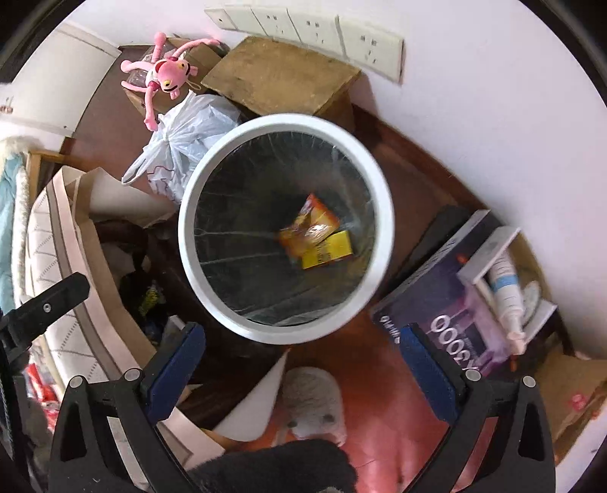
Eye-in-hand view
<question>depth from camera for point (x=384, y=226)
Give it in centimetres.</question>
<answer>19.9 cm</answer>
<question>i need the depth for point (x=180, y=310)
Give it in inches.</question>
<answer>21.1 in</answer>
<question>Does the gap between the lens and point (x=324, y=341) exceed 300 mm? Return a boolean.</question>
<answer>True</answer>
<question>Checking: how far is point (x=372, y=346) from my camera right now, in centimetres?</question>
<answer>46.2 cm</answer>
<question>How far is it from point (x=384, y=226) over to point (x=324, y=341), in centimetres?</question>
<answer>36.0 cm</answer>
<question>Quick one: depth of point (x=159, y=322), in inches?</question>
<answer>21.0 in</answer>
